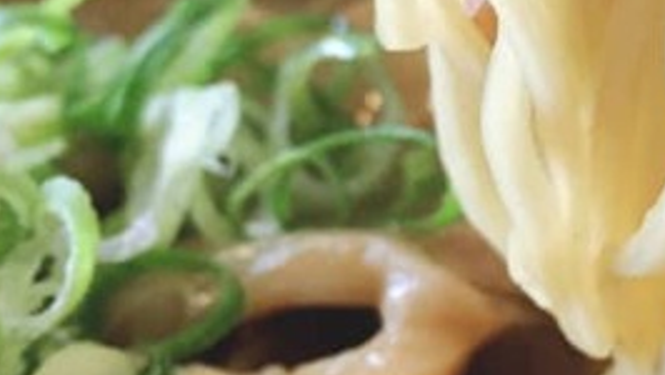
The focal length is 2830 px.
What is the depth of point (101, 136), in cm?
20.7
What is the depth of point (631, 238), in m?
0.161
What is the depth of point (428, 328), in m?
0.190
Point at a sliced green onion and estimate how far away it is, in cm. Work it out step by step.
Position in the image: (353, 183)
Endpoints: (231, 193), (446, 176)
Apparent size = √((446 − 231)² + (193 − 176)²) = 216 px
Actual size ≈ 1.6 cm
Depth = focal length × actual size ÷ apparent size = 2830 × 1.6 ÷ 216 = 21.0 cm
